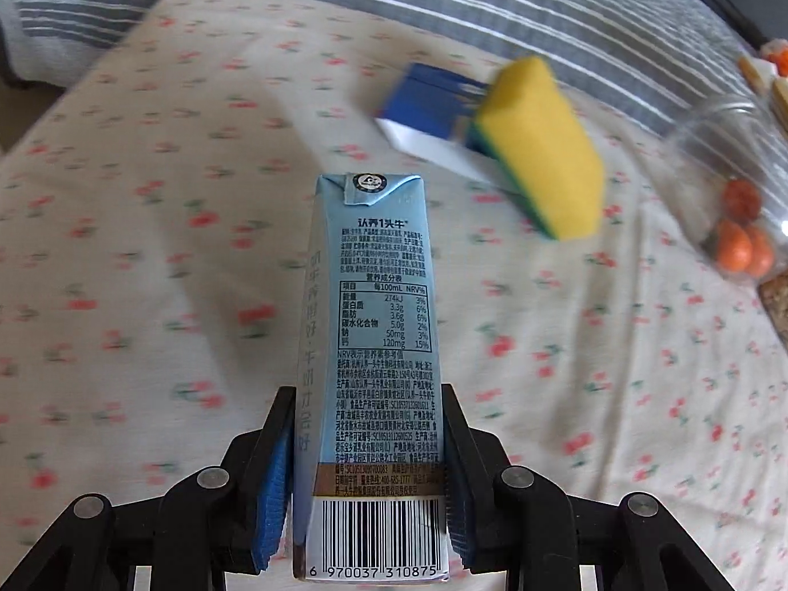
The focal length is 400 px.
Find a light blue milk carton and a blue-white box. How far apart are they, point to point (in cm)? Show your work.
Light blue milk carton: pixel (371, 355), depth ≈ 10.3 cm
Blue-white box: pixel (434, 115), depth ≈ 21.2 cm
Difference across the image ≈ 11.8 cm
Depth difference = 21.2 - 10.3 = 10.9 cm
Distance = √(difference across the image² + depth difference²) = √(11.8² + 10.9²) = 16.1 cm
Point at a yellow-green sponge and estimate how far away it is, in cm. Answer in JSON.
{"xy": [537, 149], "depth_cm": 17.5}
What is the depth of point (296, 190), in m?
0.224
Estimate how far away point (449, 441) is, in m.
0.090
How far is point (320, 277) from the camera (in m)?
0.114
